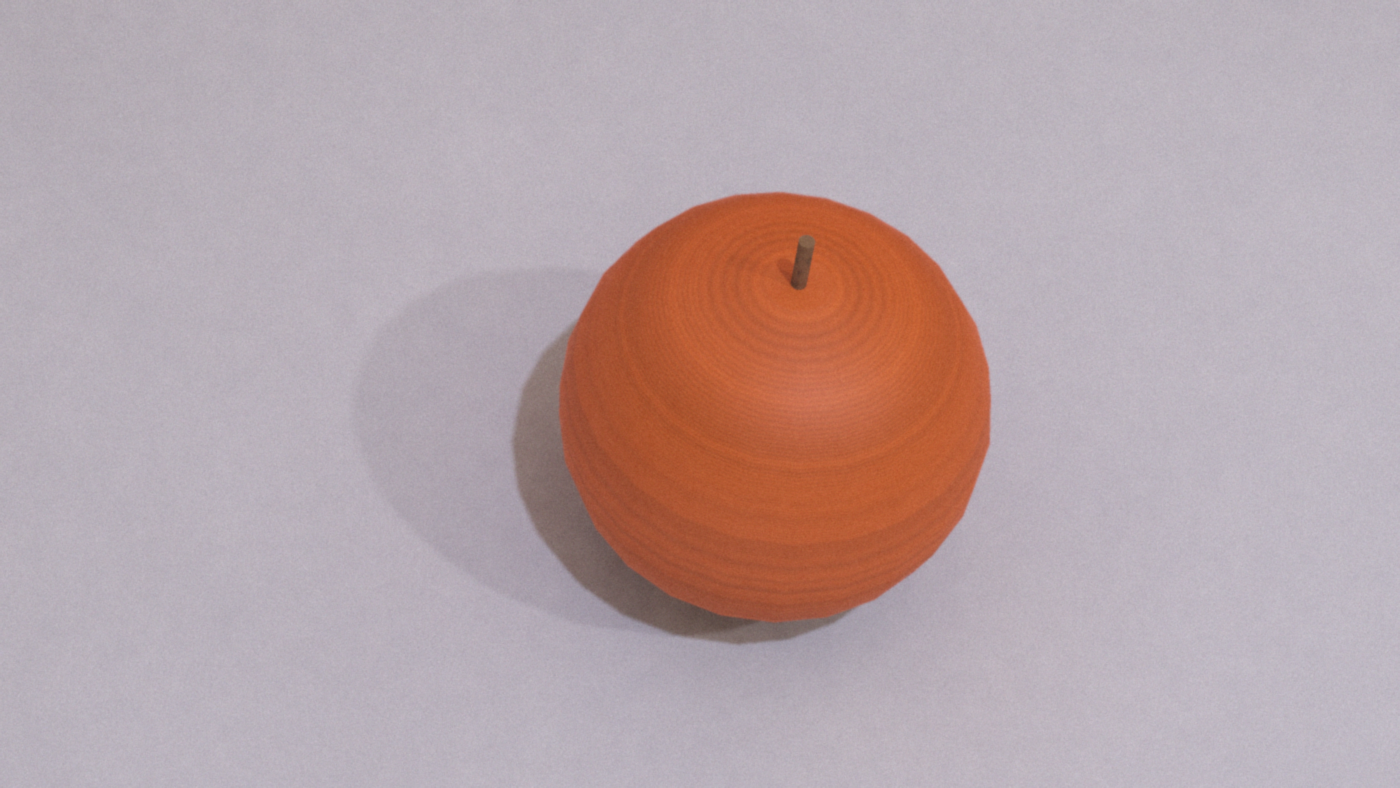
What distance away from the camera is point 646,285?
0.912 feet

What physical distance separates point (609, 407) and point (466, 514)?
0.057 metres

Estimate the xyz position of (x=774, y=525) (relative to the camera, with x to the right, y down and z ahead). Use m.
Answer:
(0.011, 0.020, 0.268)

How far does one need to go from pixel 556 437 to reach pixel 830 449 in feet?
0.268

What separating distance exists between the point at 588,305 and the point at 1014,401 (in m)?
0.098

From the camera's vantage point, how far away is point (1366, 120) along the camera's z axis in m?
0.398

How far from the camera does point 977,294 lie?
1.182 ft

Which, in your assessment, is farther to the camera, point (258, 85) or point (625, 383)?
point (258, 85)

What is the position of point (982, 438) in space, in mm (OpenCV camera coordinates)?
(46, 7, 286)

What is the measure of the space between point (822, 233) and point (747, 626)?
7.5 cm

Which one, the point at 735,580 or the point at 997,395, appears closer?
the point at 735,580

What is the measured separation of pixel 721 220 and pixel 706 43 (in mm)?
122

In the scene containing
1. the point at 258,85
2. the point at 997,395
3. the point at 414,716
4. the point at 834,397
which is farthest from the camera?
the point at 258,85

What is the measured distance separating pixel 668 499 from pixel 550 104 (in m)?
0.138

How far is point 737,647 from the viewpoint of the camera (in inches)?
12.23

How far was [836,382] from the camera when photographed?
0.266 meters

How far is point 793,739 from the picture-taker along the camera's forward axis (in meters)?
0.301

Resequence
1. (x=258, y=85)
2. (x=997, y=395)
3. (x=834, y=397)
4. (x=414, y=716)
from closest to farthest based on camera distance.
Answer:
1. (x=834, y=397)
2. (x=414, y=716)
3. (x=997, y=395)
4. (x=258, y=85)

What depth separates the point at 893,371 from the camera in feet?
0.884

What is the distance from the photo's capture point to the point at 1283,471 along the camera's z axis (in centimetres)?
34.1

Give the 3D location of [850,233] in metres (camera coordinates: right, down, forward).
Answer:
(0.024, -0.025, 0.282)

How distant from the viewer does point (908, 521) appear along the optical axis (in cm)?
27.5
